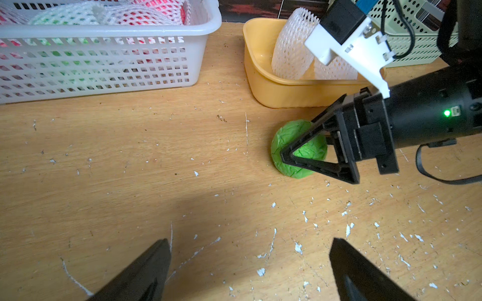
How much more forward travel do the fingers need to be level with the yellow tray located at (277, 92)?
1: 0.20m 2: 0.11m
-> 1
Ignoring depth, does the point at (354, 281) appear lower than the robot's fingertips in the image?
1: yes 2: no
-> 1
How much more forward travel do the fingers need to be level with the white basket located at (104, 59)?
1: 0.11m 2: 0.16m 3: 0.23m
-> 2
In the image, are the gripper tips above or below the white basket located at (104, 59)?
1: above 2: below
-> 2
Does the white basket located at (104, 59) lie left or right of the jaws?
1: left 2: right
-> 1
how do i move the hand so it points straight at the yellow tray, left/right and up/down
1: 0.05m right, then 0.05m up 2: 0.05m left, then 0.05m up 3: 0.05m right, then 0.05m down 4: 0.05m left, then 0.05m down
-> 1
